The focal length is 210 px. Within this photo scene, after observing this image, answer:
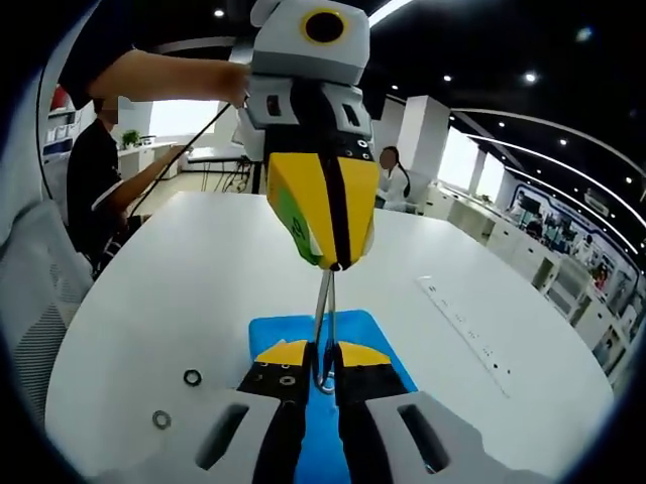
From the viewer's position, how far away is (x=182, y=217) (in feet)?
1.395

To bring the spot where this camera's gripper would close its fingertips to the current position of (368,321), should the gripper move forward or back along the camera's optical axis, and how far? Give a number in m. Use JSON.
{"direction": "forward", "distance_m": 0.081}

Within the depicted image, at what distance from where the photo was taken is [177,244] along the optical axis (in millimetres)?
328

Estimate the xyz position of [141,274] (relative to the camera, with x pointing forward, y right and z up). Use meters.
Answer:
(0.236, -0.278, -0.042)

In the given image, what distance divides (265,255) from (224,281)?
100 millimetres

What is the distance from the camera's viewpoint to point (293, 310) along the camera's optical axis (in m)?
0.267

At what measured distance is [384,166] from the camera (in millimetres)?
2107

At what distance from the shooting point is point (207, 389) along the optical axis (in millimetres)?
142

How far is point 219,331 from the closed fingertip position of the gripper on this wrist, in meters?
0.150

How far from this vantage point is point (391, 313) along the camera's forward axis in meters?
0.297

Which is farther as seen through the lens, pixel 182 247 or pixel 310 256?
pixel 182 247

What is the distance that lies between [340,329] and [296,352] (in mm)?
131

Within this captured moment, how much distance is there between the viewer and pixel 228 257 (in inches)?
13.17

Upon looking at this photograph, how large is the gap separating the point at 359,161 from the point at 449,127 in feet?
18.524

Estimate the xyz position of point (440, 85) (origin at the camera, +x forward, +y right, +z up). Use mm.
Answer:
(2537, 2060, 2868)

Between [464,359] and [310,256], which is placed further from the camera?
[464,359]

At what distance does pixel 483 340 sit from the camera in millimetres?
259

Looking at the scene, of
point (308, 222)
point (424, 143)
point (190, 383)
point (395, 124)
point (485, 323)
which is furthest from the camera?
point (395, 124)

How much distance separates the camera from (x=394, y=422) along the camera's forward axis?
0.044 meters

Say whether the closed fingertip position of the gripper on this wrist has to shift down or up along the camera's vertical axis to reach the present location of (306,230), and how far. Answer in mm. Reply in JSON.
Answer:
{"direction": "up", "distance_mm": 68}

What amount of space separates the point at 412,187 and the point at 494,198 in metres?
4.520

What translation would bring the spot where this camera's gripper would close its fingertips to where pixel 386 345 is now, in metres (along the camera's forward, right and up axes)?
(0.054, 0.054, -0.030)

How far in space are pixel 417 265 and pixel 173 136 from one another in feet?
15.905

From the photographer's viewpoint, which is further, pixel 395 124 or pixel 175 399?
pixel 395 124

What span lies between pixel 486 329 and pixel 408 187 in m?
2.053

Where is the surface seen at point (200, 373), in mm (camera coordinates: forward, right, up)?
(154, -119, -122)

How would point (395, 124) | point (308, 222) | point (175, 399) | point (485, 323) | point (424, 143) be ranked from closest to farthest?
point (308, 222), point (175, 399), point (485, 323), point (424, 143), point (395, 124)
